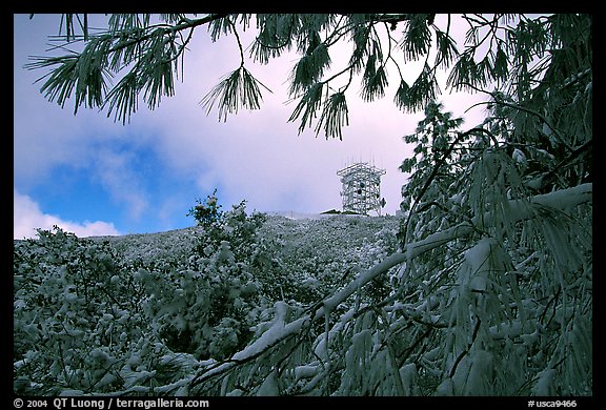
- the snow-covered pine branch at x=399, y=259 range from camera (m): 1.858
